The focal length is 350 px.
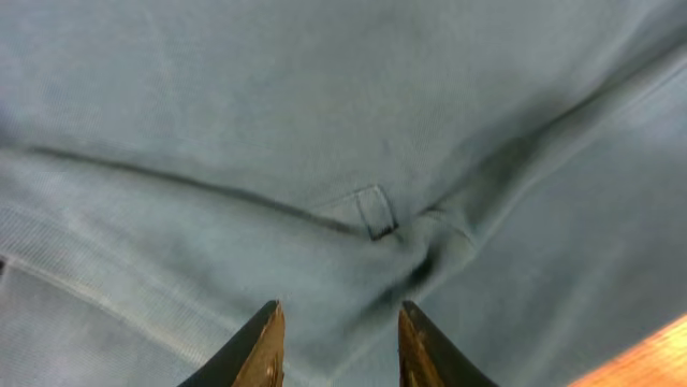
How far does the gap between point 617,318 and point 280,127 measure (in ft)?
0.642

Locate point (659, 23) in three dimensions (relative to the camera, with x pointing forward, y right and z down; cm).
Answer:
(18.6, 17.0, -9.2)

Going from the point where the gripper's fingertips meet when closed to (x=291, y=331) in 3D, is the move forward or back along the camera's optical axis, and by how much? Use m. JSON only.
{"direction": "forward", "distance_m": 0.054}

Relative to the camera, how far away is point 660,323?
0.179m

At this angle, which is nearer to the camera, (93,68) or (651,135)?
(93,68)

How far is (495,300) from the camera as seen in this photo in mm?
172

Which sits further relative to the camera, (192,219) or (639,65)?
(639,65)

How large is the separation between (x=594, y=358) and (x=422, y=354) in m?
0.163

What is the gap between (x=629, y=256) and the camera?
0.180 m

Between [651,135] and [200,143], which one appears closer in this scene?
[200,143]

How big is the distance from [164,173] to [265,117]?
0.052 m

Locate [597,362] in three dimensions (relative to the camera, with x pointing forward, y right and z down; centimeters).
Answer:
(17.5, 12.9, 8.6)

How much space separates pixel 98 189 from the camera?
145mm

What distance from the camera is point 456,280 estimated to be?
170 millimetres

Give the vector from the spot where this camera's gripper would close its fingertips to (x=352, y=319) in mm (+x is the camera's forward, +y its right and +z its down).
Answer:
(64, 5, 24)

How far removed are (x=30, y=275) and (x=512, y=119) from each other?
0.738ft

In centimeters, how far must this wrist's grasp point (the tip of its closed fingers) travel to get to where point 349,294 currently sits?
6.6

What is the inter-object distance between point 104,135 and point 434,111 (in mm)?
153

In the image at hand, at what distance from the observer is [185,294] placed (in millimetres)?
143

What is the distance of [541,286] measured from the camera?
17.4 cm

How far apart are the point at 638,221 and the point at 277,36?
20.7cm

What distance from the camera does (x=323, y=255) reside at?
0.160 metres

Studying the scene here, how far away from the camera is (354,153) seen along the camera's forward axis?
166mm

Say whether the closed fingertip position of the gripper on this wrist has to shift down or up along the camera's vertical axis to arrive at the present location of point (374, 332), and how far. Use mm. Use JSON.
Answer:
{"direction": "down", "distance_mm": 30}

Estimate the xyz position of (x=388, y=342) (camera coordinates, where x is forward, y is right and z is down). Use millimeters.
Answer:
(162, 20, 69)
